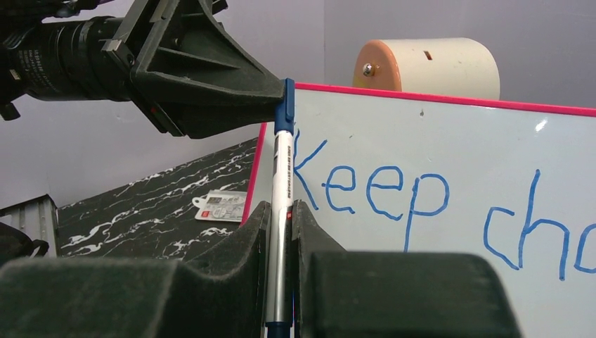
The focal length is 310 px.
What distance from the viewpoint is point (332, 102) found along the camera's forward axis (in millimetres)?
275

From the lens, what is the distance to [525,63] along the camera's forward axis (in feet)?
1.66

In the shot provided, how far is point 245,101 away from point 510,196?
20.3cm

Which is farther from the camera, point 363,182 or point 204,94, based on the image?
point 363,182

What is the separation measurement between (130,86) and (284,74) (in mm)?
682

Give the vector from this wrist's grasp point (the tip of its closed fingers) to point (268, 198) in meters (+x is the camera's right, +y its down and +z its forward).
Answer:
(-0.021, 0.007, 0.133)

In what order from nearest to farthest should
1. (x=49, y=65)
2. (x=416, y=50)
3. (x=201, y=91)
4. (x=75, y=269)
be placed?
(x=75, y=269)
(x=201, y=91)
(x=49, y=65)
(x=416, y=50)

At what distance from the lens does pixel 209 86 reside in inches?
6.75

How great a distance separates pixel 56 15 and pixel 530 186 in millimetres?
358

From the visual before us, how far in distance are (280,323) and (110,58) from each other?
16.1 centimetres

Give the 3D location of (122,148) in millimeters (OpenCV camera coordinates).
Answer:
(-376, -51, 646)

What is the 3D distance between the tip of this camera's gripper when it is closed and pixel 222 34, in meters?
0.12

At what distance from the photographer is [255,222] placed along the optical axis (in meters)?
0.12

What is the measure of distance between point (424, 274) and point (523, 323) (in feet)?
0.83

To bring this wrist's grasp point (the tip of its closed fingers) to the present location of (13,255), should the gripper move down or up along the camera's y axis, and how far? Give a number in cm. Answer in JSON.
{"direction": "down", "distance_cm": 7.3}

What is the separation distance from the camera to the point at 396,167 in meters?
0.25

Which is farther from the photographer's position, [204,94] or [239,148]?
[239,148]

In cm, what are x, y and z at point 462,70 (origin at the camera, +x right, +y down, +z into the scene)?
(24.8, -15.4, 45.8)

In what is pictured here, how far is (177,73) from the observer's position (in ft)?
0.60

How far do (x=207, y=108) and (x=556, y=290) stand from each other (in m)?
0.27

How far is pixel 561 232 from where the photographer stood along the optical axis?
213 mm

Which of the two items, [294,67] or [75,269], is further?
[294,67]

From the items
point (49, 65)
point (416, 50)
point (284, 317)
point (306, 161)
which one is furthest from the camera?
point (416, 50)

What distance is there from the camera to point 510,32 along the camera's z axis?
1.659 ft

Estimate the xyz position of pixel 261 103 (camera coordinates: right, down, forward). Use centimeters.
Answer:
(-2.2, -4.0, 17.6)

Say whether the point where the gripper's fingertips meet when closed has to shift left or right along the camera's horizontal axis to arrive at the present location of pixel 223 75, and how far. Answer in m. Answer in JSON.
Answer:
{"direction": "left", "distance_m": 0.037}

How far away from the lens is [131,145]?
2.149 ft
